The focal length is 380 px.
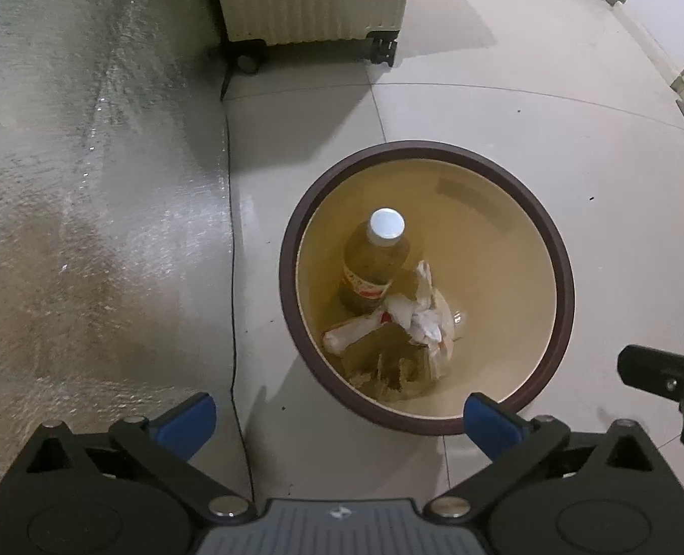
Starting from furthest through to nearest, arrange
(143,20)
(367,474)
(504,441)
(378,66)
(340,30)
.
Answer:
(378,66) > (340,30) > (367,474) > (143,20) > (504,441)

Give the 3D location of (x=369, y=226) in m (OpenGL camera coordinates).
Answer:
(0.025, 0.046, -0.336)

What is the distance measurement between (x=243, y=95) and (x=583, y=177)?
2.314ft

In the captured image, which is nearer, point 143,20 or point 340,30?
point 143,20

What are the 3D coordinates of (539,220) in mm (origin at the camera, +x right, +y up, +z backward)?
(179, 55, -308)

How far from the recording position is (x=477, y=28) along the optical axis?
0.79m

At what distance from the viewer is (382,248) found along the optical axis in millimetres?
347

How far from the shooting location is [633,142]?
0.70 m

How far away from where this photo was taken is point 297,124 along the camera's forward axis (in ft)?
2.11

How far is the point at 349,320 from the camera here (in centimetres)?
49.1

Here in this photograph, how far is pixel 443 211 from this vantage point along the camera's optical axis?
1.285 ft

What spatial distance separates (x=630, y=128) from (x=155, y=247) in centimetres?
107.4

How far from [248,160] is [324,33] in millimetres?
308

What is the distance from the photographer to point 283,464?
469mm

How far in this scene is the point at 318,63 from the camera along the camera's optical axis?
2.300ft

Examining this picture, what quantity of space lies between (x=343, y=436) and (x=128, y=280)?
1.216 feet

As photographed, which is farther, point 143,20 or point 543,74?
point 543,74

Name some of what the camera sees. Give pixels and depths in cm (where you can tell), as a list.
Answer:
- silvery foil mat (63, 193): 15.3 cm
- plastic bottle (372, 264): 37.1 cm
- black cable (232, 296)
